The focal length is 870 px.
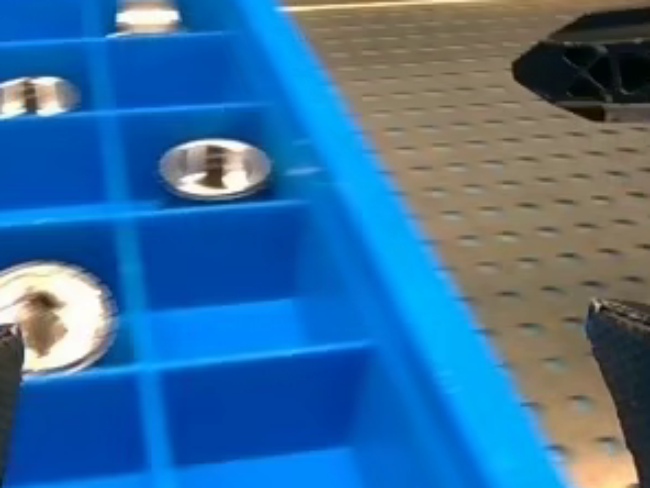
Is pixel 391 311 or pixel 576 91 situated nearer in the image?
pixel 391 311

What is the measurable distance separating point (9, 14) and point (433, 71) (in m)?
0.205

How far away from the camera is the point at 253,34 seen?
289mm

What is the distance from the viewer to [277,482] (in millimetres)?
209

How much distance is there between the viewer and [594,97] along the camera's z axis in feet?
0.870

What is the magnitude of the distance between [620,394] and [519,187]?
261mm

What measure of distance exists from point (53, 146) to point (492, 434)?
0.165 meters

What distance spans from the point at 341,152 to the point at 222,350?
0.064 metres

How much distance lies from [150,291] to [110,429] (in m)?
0.060

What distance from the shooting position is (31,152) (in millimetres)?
261

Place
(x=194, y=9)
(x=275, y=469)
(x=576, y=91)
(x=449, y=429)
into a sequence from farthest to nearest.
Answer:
1. (x=194, y=9)
2. (x=576, y=91)
3. (x=275, y=469)
4. (x=449, y=429)

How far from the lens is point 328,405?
20.8cm

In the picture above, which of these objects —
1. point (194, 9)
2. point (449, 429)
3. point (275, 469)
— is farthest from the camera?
point (194, 9)

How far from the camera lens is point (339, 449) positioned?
21.9 centimetres

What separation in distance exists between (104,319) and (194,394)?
36mm

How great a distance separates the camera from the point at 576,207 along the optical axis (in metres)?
0.356

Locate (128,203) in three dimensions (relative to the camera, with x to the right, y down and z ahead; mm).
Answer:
(-62, -13, 271)

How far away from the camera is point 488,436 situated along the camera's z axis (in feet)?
0.527

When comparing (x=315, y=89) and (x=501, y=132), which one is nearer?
(x=315, y=89)

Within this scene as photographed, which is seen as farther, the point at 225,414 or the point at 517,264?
the point at 517,264

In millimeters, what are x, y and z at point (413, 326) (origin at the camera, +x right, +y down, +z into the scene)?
(18, 17, 181)

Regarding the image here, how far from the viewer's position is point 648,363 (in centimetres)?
9.6

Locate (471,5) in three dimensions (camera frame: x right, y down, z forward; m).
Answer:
(0.085, -0.141, 0.524)
